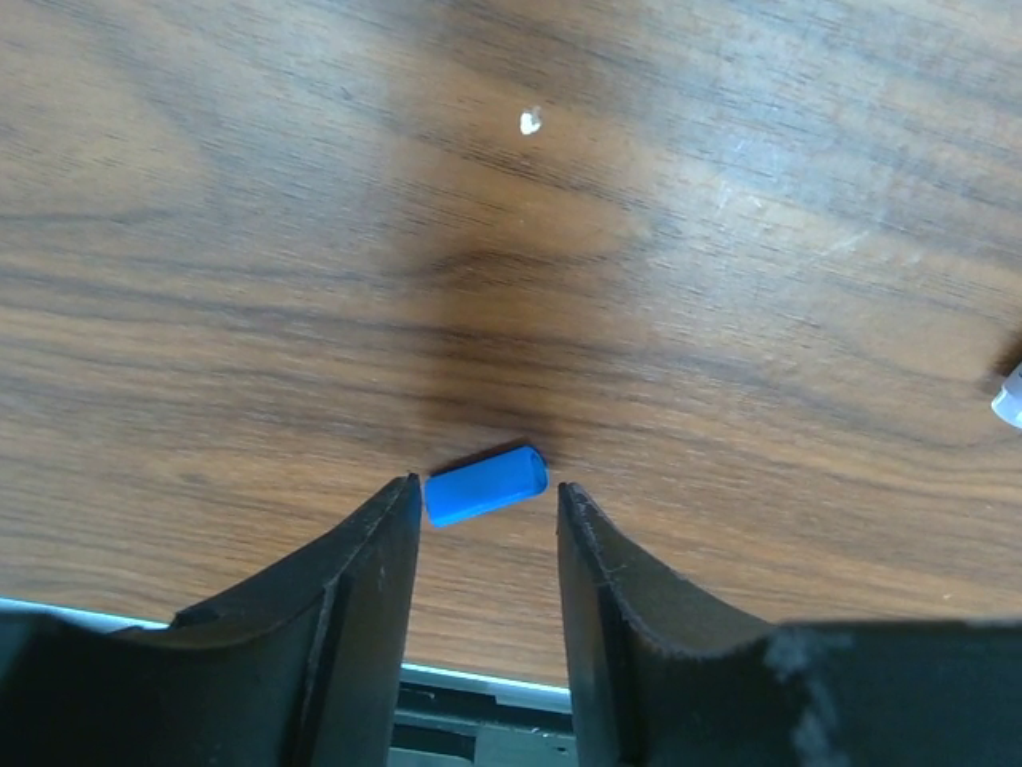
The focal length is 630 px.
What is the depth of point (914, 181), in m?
0.111
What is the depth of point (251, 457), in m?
0.162
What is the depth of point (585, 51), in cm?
10.0
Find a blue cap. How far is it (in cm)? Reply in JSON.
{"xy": [484, 484], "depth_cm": 15.7}
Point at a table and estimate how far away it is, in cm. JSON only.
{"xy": [767, 240], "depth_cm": 11.9}
